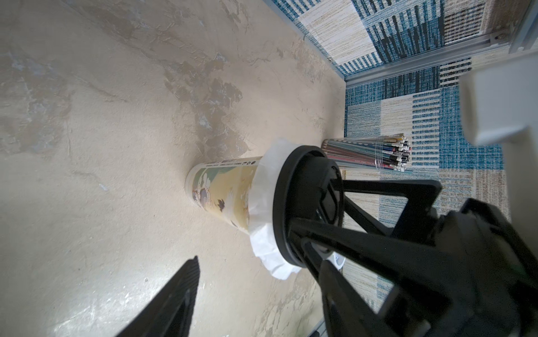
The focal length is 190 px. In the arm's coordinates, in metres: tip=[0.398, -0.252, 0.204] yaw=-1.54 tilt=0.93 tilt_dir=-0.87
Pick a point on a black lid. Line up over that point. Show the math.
Black lid: pixel (302, 186)
Spot straight below the gripper: (146, 216)
Offset right in the image: about 0.053 m
Offset up in the image: about 0.036 m
Image right, in the arm's axes = (cos(yaw), sin(yaw)) = (cos(-1.54), sin(-1.54)) = (0.031, -1.000)
Image up, in the arm's axes = (-sin(yaw), cos(yaw)) = (1.000, 0.031)
Move = offset right * image right + offset up * image up = 0.053 * (0.031, -1.000) + 0.036 * (1.000, 0.031) = (0.038, -0.052) m
Target = tip + move = (0.398, -0.252) + (0.038, -0.052) = (0.436, -0.304) m
Distance to move = sqrt(0.038^2 + (-0.052)^2) = 0.064 m
Already lined up (within 0.02 m)? 0.064 >= 0.02, so no
